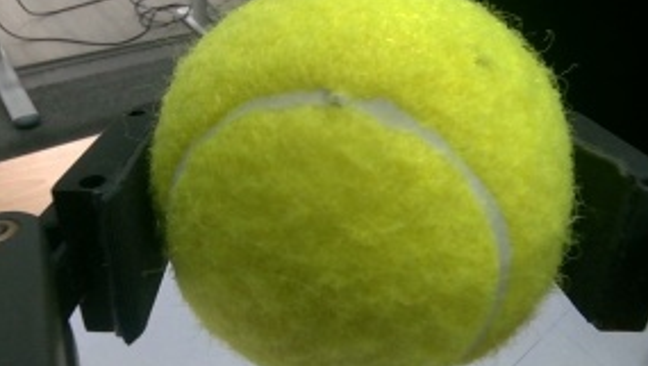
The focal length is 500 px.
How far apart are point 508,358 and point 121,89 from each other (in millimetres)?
1632

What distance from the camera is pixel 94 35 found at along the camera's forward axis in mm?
1924

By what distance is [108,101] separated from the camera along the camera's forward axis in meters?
1.630

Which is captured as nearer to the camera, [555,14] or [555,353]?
[555,353]

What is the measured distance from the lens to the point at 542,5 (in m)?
1.101

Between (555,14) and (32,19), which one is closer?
(555,14)

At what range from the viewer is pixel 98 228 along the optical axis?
75 millimetres

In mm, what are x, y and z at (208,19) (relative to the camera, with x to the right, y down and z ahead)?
(-494, -697, 2077)

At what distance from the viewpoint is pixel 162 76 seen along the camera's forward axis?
180.5 cm

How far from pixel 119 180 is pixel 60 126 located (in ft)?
5.300

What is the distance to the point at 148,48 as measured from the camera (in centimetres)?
193.3

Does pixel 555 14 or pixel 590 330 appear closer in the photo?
pixel 590 330

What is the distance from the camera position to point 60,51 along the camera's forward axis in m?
1.794

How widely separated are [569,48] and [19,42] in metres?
1.816

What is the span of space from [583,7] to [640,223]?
3.528 feet

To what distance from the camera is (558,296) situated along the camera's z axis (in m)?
0.420

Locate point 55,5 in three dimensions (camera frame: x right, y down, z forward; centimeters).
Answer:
(-113.1, -74.8, 203.1)

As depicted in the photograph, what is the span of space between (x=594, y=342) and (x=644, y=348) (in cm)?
4.4

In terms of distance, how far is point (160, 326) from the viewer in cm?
32.4

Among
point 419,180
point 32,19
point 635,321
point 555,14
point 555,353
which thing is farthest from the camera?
point 32,19

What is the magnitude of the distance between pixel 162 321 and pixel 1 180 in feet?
0.720

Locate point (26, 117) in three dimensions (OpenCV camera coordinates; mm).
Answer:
(-871, -193, 1414)

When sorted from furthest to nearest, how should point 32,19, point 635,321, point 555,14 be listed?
point 32,19
point 555,14
point 635,321
